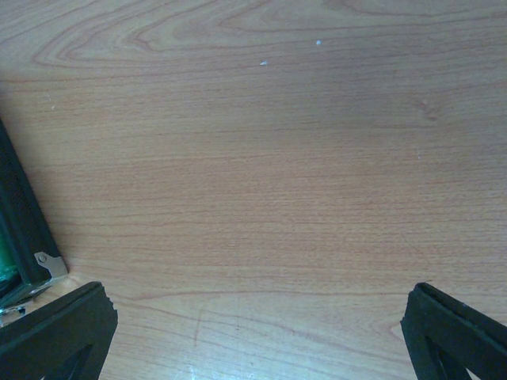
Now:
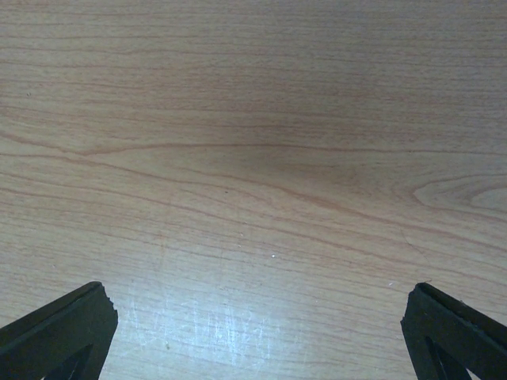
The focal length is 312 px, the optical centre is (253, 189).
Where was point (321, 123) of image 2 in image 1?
[305, 272]
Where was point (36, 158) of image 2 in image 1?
hidden
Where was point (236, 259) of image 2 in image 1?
out of view
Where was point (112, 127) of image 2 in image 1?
[152, 279]
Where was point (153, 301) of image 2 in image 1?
out of view
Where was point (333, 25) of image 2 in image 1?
[305, 197]
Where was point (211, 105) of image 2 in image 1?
[221, 261]
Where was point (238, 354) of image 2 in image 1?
out of view
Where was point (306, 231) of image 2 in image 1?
[303, 363]
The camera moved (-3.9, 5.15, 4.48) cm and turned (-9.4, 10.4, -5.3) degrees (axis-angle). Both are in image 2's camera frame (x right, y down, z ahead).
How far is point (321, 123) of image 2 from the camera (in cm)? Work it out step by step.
Same point in image 1: (305, 272)
Lens distortion: small
Corrected for the turn = (305, 272) rotated by (9.4, -10.4, 5.3) degrees = (242, 220)
Disparity in y = 220 - 123 = 97 px
Pixels from centre = 220 - 189 = 31 px
Depth = (focal length · move down - pixels from centre · move ahead) / disparity = (312 · 5.15 - 31 · 4.48) / 97 = (1606.8 - 138.88) / 97 = 1467.92 / 97 = 15.1 cm
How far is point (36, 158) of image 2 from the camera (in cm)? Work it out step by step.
Same point in image 1: hidden, so can't triangulate
Depth ≈ 16.4 cm
